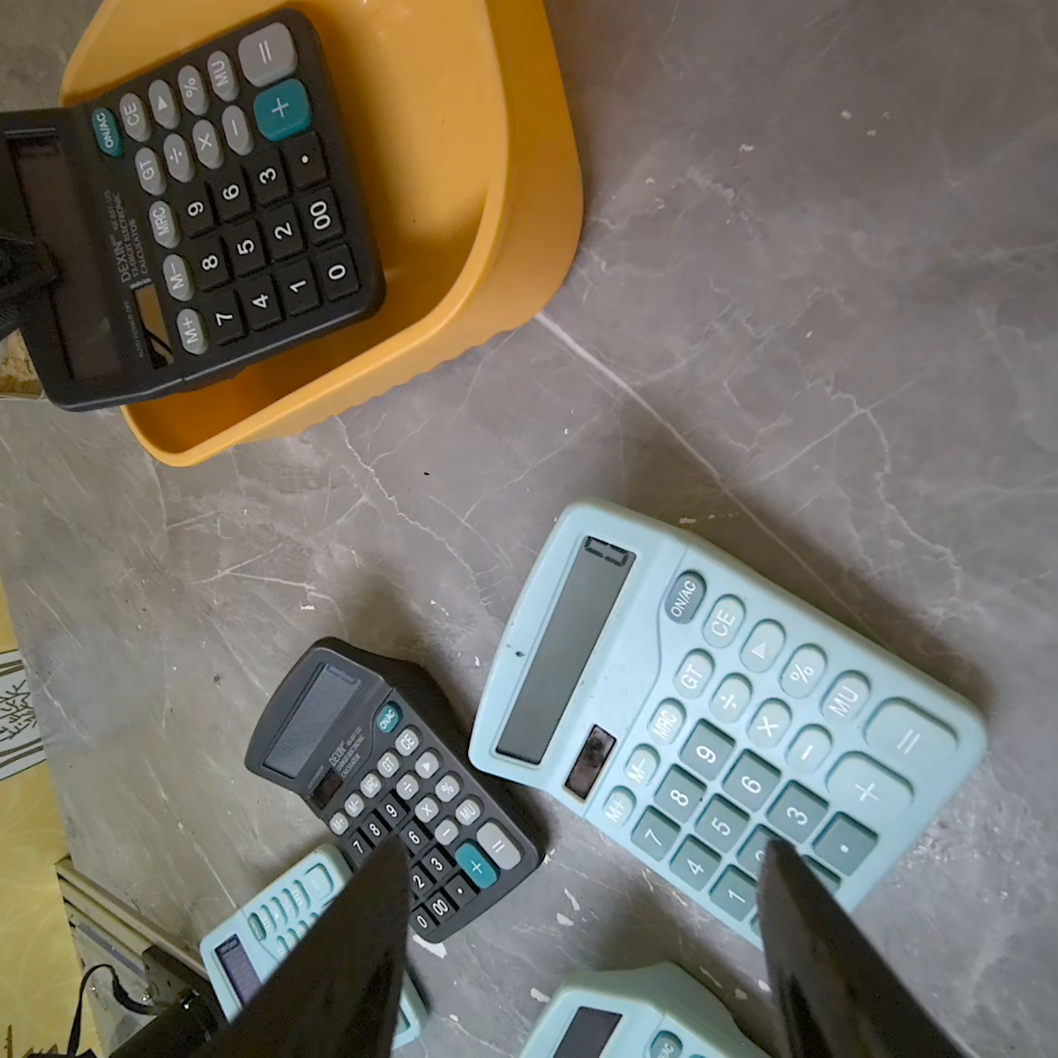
### The black calculator at (182, 189) should sit in the middle of the final image. Trimming is not allowed, only adding canvas: which side, right or left?
Options: right | left
left

### To crop this photo so the pale blue calculator at (682, 699) is cut out but the black calculator at (182, 189) stays in, which side should be trimmed: right or left?
Options: left | right
right

